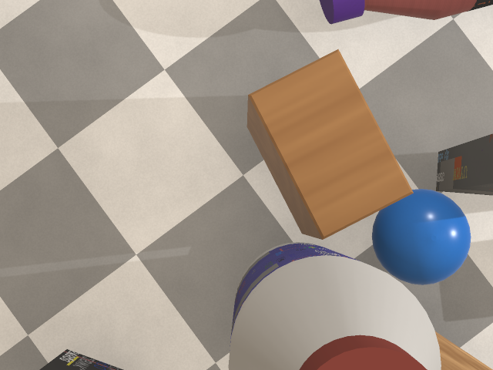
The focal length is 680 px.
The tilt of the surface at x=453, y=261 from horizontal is 43 degrees.
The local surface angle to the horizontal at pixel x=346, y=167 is 0 degrees.
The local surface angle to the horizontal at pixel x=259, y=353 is 66 degrees.
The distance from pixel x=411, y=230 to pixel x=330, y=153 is 6.3 centimeters.
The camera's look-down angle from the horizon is 87 degrees.
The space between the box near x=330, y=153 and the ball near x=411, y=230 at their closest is 0.4 centimeters.
